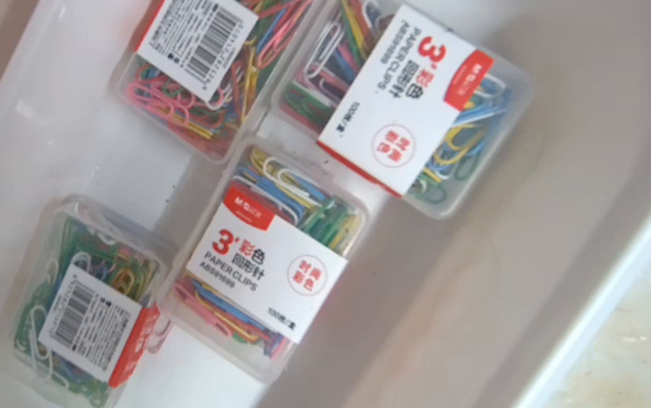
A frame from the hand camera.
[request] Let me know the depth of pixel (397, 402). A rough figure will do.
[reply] 21 cm
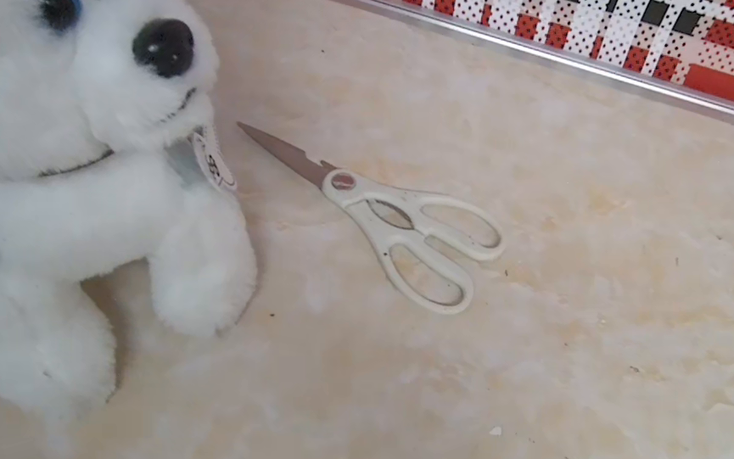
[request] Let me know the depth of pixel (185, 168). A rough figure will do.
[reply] 27 cm
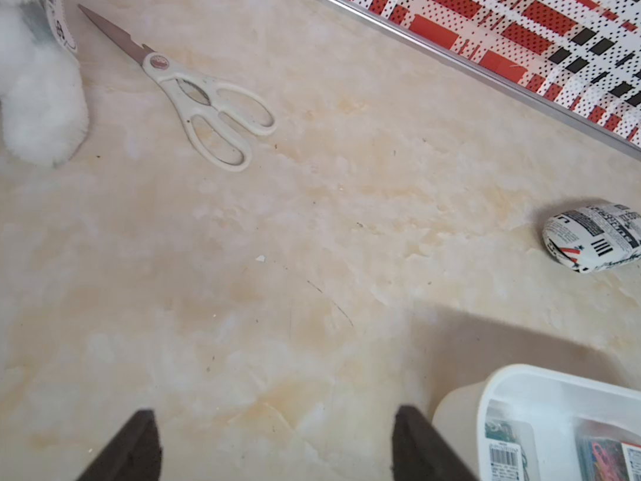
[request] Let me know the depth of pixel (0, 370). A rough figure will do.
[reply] 21 cm
